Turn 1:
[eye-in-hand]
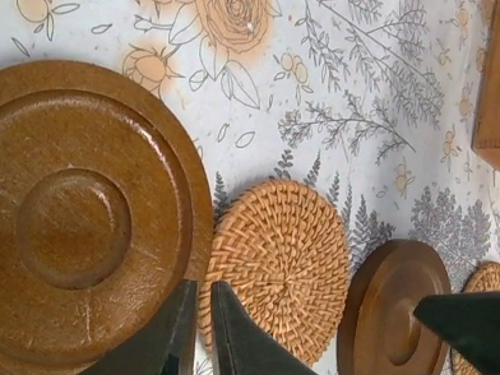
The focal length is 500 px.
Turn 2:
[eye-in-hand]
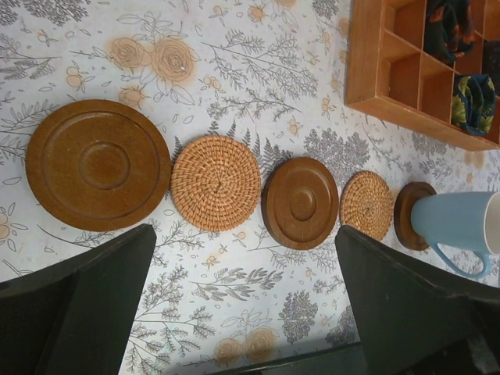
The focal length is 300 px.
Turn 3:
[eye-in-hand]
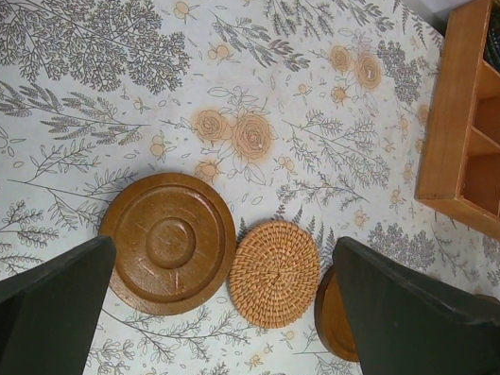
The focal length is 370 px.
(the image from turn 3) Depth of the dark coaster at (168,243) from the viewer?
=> around 28.1cm
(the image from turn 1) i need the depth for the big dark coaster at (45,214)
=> around 15.5cm
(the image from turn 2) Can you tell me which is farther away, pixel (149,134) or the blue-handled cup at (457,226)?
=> the blue-handled cup at (457,226)
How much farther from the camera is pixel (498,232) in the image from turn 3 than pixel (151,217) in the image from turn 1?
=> 31.3cm
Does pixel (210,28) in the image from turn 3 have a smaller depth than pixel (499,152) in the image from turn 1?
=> yes
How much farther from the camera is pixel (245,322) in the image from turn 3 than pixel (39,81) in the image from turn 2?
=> 8.4cm
